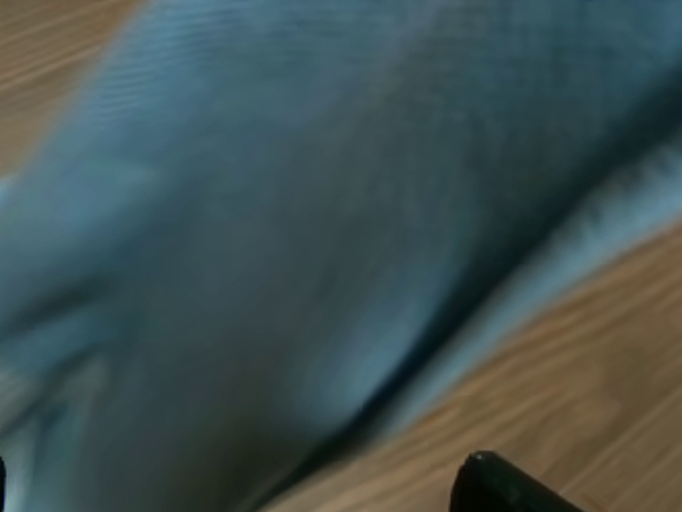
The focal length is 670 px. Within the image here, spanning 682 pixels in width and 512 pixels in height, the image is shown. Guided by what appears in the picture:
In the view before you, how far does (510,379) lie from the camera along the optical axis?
36.5 centimetres

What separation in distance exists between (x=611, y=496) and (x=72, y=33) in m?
0.36

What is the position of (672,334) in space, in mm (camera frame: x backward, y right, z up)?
(-408, 184, -44)

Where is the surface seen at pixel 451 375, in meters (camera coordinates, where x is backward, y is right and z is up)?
(-0.353, 0.054, -0.061)

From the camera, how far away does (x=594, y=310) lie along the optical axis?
0.39 metres

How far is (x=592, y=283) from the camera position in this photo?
15.58 inches

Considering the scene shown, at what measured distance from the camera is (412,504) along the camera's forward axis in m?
0.33

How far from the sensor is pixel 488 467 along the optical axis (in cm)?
9.1

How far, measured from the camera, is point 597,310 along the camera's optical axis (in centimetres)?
39.3

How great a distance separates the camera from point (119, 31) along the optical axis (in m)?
0.33

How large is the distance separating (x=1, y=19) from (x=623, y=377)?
377 mm

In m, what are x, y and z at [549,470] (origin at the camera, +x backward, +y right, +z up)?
(-0.363, 0.105, -0.109)

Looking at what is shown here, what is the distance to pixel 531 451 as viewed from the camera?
1.185 feet

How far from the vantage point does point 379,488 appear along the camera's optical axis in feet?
1.08
